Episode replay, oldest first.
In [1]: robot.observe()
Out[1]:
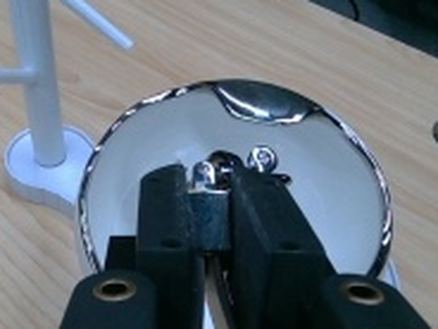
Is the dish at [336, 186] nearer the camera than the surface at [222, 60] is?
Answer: Yes
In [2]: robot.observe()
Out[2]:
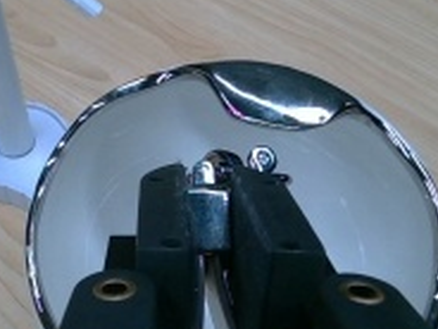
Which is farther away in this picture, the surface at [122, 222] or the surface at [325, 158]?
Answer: The surface at [122, 222]
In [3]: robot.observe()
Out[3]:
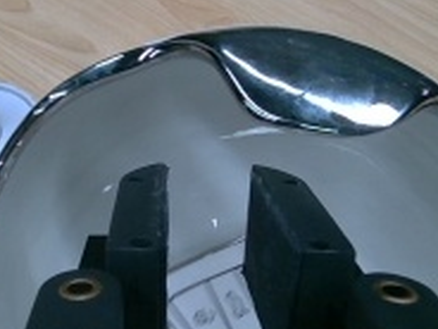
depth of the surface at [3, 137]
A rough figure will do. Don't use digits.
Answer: Twenty-two centimetres
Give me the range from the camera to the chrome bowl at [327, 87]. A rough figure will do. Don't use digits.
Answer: Ten centimetres
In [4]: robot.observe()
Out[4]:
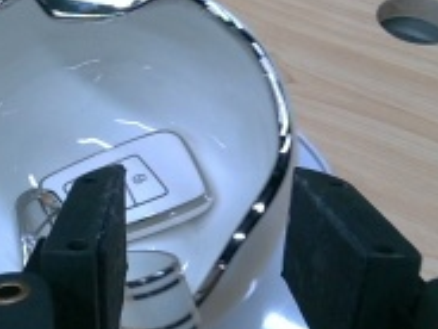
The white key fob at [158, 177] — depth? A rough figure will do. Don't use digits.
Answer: Twenty-one centimetres
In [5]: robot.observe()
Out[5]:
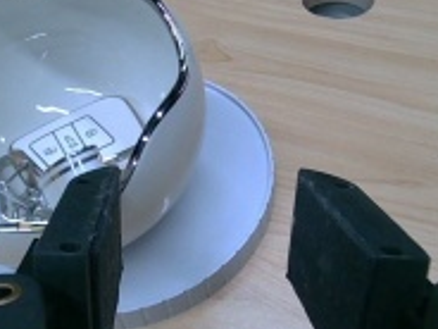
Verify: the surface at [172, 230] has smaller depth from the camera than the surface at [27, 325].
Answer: No
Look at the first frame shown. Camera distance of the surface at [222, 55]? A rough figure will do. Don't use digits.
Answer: Forty-four centimetres
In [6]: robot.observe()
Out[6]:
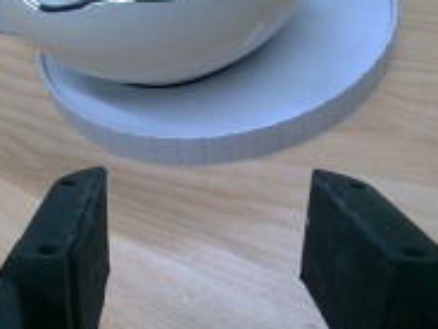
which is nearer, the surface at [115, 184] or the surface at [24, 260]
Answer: The surface at [24, 260]
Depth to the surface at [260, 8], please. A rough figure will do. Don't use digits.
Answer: Eighteen centimetres
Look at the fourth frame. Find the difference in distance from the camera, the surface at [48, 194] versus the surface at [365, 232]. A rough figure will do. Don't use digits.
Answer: Twelve centimetres
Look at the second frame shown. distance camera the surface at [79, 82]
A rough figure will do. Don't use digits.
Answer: Thirty-two centimetres
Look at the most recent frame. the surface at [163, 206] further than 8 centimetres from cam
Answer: Yes
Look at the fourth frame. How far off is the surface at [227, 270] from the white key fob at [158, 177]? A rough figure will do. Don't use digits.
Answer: Eight centimetres
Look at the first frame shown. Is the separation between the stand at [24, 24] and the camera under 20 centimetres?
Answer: No
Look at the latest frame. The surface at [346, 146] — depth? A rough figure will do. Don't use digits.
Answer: Twenty-one centimetres
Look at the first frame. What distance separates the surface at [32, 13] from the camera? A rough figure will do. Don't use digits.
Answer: Twenty-five centimetres
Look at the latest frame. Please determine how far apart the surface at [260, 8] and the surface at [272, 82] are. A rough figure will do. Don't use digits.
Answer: Four centimetres
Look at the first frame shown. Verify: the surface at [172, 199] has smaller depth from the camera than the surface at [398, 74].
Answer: Yes
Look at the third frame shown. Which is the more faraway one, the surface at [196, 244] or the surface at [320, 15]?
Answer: The surface at [320, 15]
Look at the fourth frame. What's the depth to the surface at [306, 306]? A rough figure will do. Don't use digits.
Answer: Ten centimetres
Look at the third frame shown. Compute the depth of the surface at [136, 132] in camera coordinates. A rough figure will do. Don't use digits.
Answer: Fourteen centimetres
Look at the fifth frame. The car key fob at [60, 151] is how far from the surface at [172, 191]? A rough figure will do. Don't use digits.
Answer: Seven centimetres
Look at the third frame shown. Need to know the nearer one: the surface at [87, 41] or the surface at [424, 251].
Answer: The surface at [424, 251]
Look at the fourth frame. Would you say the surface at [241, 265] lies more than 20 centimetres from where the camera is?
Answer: No
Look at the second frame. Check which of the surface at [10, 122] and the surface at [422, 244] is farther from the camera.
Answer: The surface at [10, 122]
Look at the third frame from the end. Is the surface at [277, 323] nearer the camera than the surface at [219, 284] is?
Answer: No
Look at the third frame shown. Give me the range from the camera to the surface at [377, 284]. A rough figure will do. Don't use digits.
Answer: Eight centimetres
